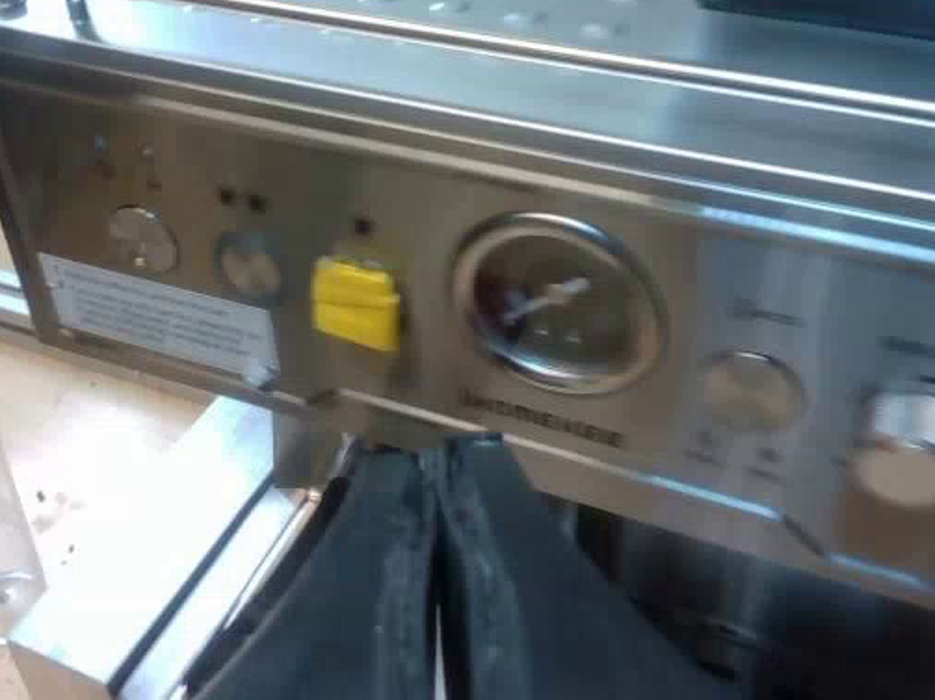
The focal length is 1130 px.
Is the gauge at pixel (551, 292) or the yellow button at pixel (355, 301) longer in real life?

The gauge

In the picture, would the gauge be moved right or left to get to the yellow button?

Left

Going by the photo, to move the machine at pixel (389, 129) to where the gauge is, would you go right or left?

Right

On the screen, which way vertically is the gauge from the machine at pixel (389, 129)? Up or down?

Down

